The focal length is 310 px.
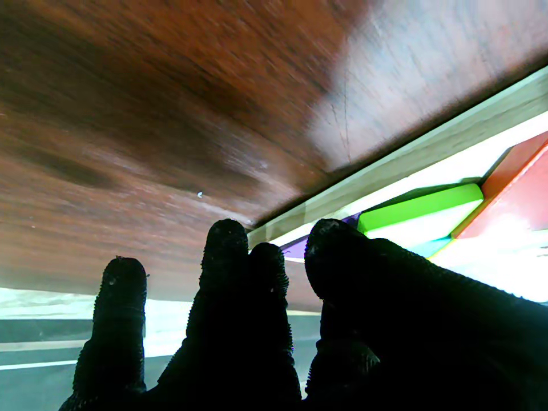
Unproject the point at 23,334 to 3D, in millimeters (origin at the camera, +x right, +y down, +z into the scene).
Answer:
(-283, 146, 333)

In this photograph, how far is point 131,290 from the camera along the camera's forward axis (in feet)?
0.390

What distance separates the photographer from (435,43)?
7.3 cm

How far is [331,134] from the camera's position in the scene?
10.3 centimetres

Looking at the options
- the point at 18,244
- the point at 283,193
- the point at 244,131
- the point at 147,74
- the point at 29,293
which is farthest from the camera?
the point at 29,293

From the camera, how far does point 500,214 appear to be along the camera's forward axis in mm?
154

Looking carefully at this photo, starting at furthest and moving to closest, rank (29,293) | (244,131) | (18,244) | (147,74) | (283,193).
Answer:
(29,293) → (18,244) → (283,193) → (244,131) → (147,74)

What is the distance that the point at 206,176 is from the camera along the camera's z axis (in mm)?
124

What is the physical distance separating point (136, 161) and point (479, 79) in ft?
0.356

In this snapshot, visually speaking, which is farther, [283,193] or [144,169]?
[283,193]

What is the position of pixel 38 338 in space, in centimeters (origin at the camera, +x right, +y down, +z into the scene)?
(-27.3, 15.4, 34.3)

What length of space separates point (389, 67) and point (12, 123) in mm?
107

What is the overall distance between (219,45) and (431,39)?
0.157 feet

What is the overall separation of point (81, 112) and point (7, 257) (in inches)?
7.96

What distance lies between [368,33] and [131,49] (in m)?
0.053

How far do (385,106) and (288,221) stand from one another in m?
0.078

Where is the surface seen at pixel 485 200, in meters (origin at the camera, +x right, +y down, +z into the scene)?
(0.092, -0.002, 0.142)

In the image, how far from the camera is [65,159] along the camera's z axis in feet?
0.350

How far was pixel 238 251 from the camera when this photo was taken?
0.112 m

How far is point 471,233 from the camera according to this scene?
0.170 metres

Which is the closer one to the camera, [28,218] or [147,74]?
[147,74]

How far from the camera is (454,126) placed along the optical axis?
3.93 inches
